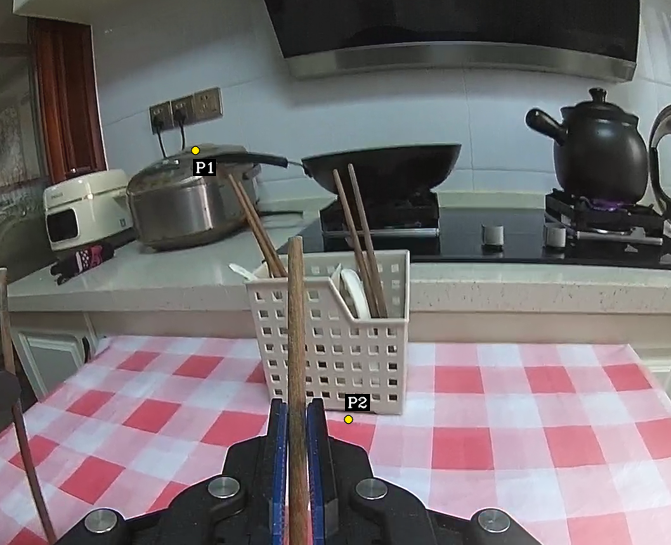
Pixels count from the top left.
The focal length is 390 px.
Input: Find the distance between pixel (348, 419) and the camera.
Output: 14.7 in
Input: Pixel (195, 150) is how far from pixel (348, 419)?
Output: 28.5 in
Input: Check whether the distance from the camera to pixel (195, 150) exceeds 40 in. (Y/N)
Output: N
